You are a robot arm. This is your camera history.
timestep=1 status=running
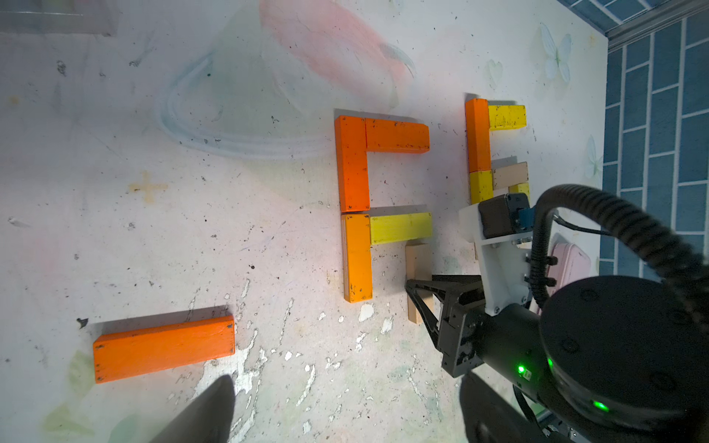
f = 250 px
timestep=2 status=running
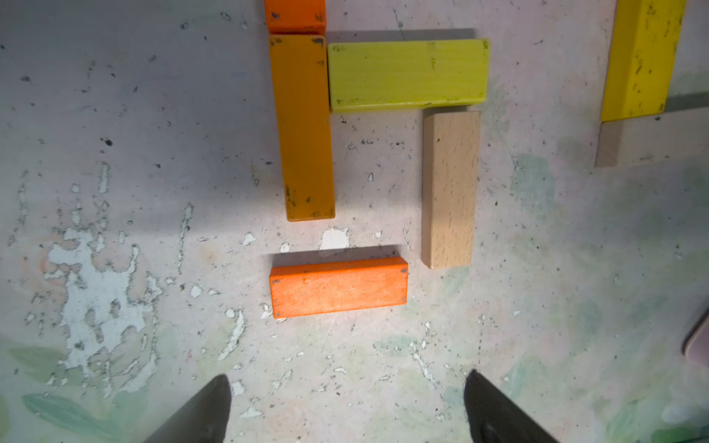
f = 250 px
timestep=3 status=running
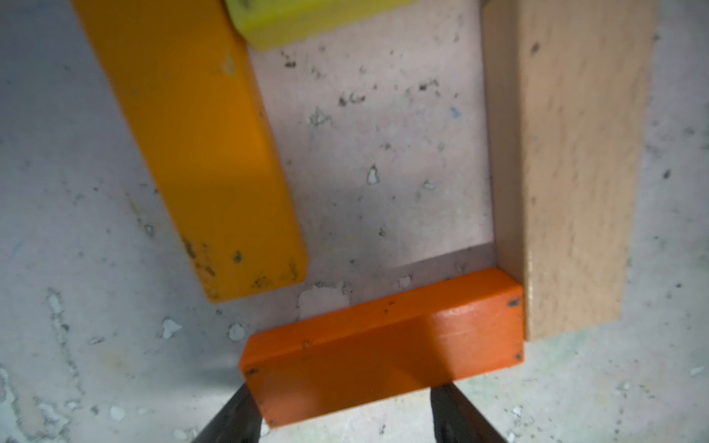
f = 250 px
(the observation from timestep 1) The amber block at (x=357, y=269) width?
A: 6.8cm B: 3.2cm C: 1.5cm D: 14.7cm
B: 3.2cm

